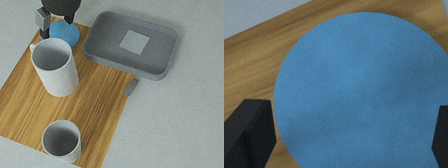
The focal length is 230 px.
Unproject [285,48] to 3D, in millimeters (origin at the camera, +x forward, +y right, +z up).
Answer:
(132, -28, 20)

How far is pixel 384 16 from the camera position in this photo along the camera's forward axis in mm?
116

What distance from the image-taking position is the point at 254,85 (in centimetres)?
13.9

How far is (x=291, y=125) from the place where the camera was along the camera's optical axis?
135 mm

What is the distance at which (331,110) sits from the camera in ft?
0.424

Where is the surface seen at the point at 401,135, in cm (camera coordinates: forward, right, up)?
(12.5, 3.5, -2.7)

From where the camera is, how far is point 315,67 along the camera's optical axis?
0.416 ft

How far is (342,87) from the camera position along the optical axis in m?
0.126

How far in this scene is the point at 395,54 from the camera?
119 millimetres

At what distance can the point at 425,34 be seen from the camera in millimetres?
114

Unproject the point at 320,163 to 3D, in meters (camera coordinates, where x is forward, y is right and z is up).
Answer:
(0.135, -0.009, -0.046)

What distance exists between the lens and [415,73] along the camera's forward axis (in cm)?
11.8
